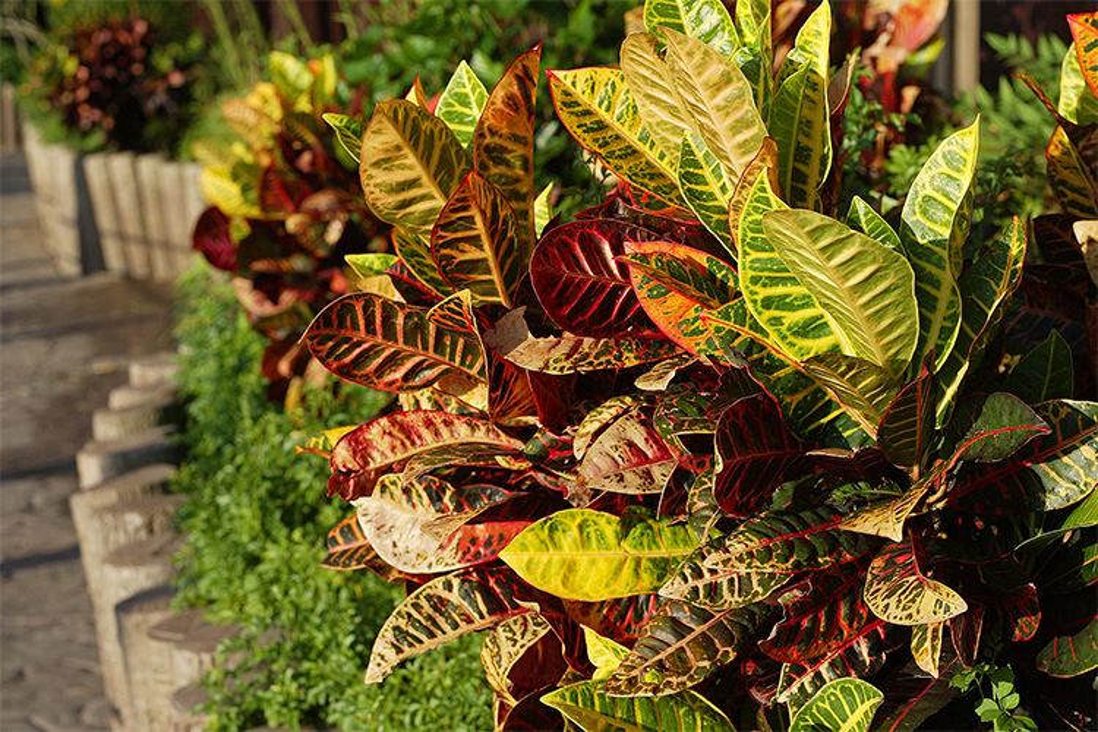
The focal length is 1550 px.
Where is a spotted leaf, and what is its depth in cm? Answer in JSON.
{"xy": [444, 615], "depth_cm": 144.4}
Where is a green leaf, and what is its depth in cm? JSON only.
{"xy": [939, 237], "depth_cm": 127.4}
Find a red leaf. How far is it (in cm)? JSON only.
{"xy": [590, 280], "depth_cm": 134.9}
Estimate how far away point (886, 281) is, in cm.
122.0
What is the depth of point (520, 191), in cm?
144.1
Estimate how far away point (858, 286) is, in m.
1.218
